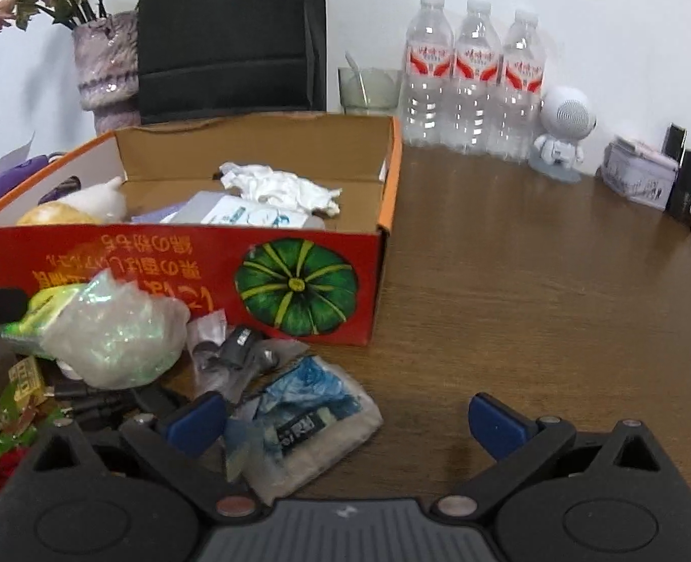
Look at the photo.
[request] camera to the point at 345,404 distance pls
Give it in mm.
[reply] The point at 345,404 sits about 151mm away.
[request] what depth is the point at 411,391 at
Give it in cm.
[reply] Estimated at 18cm.
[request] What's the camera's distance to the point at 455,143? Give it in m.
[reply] Close to 0.50m.
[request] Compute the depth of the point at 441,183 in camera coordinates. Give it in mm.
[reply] Around 400mm.
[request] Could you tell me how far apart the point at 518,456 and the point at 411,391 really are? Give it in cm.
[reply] Approximately 11cm.
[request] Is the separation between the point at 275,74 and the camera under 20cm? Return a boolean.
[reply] False
